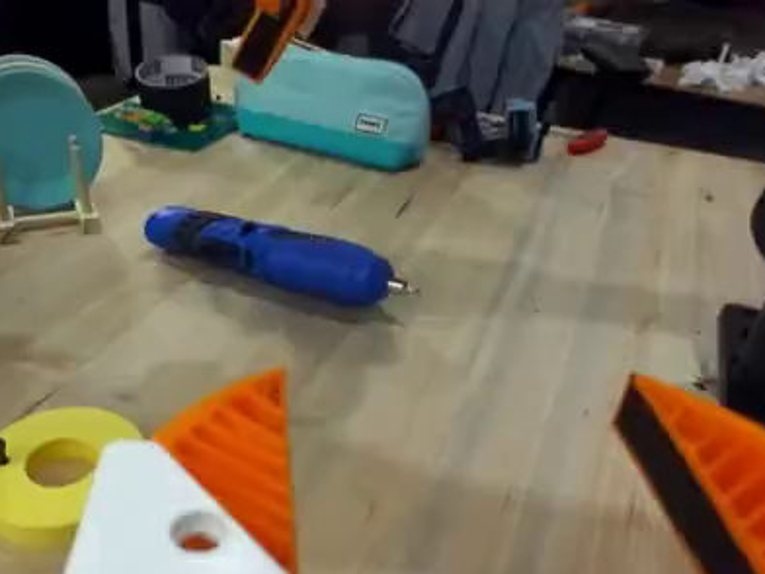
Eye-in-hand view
<question>Quick check: the blue screwdriver wider than 80mm?</question>
<answer>Nope</answer>
<question>how big is the blue screwdriver lengthwise
(Unit: millimeters)</question>
<answer>Approx. 221mm</answer>
